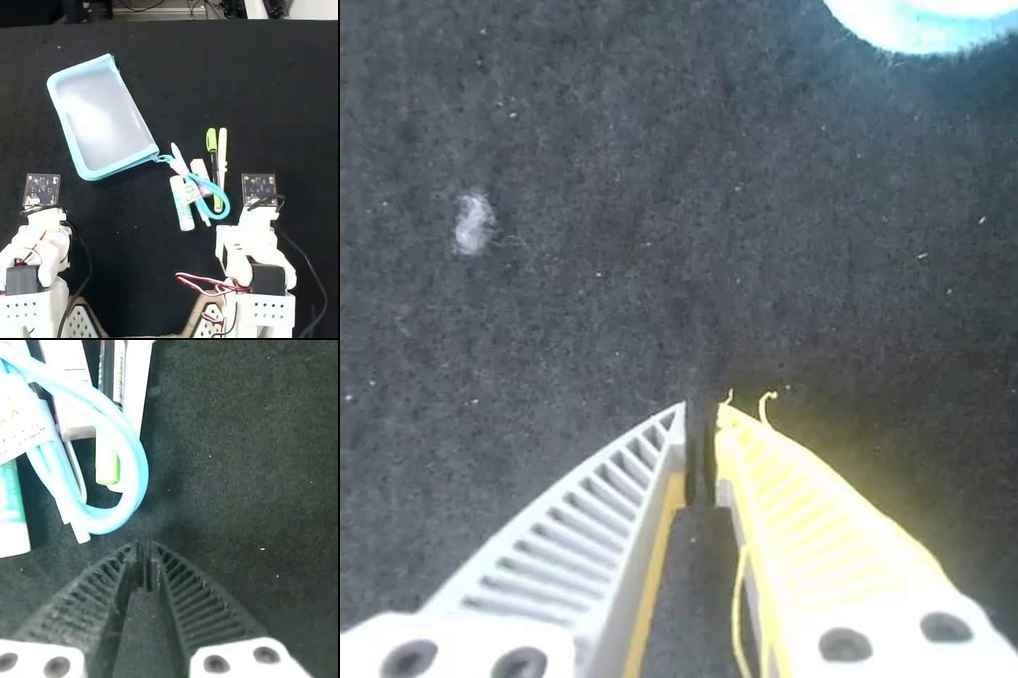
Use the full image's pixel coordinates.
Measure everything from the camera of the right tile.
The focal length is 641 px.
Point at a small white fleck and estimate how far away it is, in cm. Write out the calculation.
Pixel: (473, 221)
Edges: (470, 254), (481, 193)
Apparent size = sqrt((481 - 470)^2 + (254 - 193)^2) = 62 px
Real size: about 1.5 cm
Distance from the camera = focal length * real size / apparent size = 641 * 1.5 / 62 = 15.5 cm
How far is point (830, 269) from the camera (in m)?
0.147
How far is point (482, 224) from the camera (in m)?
0.152
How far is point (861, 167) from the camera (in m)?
0.149
